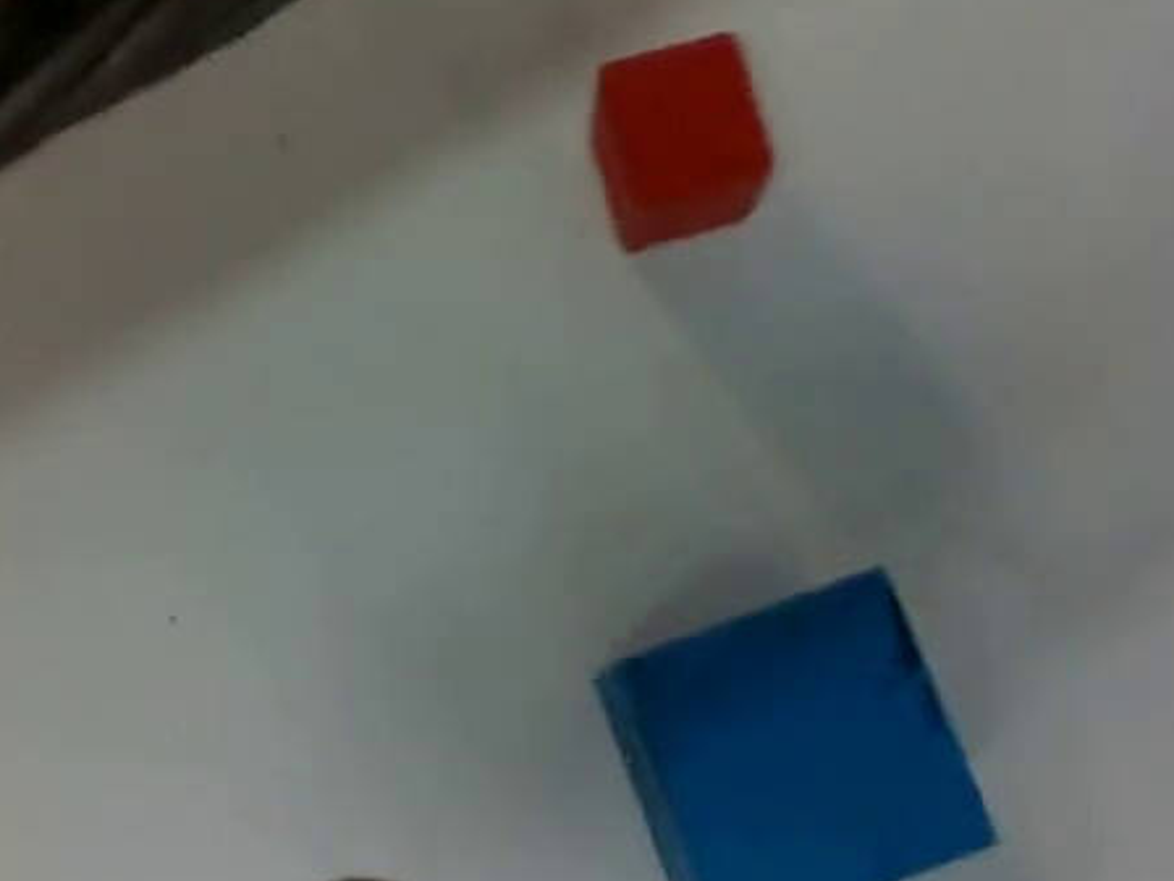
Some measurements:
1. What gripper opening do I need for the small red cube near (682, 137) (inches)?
I'd put it at 1.3 inches.
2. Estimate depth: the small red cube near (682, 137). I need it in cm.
Around 30.1 centimetres.
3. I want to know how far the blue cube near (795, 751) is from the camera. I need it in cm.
It's 26.2 centimetres away.
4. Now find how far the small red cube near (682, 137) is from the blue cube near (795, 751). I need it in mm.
I get 118 millimetres.
